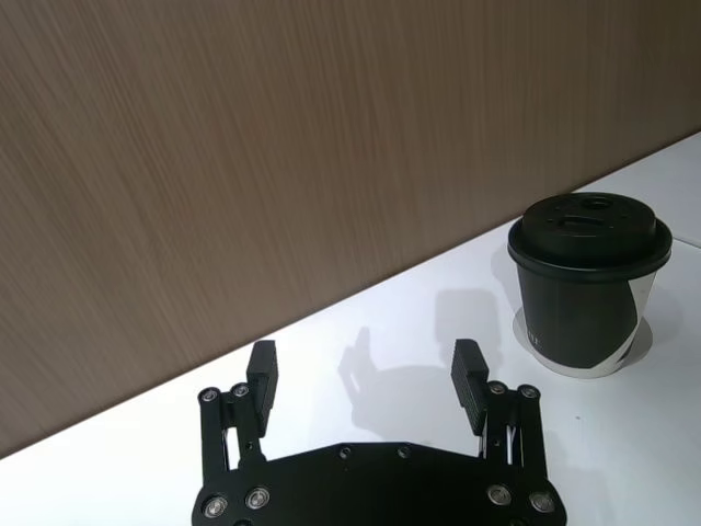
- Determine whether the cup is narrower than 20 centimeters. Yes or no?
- yes
